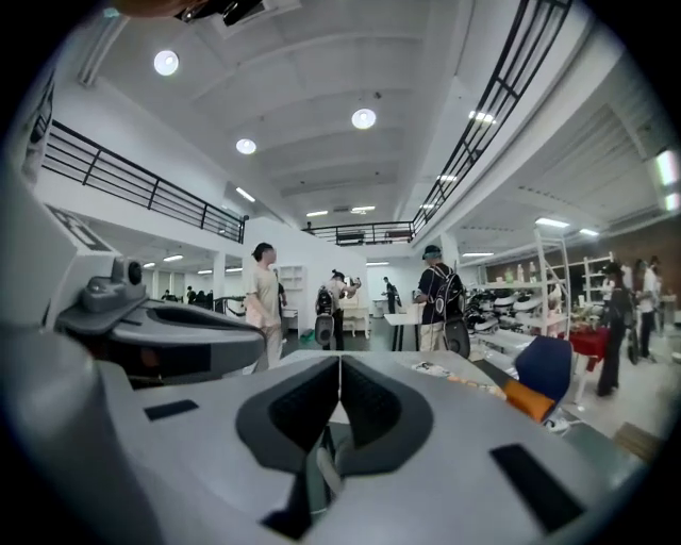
Along the optical axis, what's the offset from the point at <379, 354> to the point at <335, 252>? Round it.
The point at <335, 252> is farther by 10 feet.

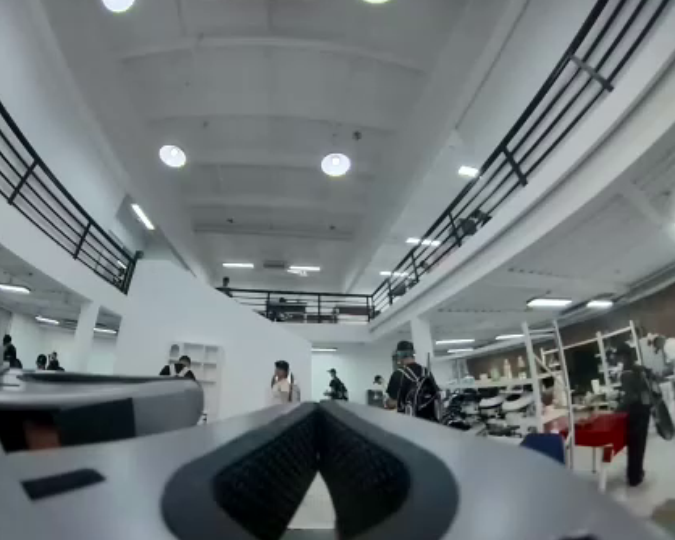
Along the optical axis, what's the offset from the point at <423, 293> to the point at <315, 136>? Round it.
The point at <315, 136> is farther by 3 feet.

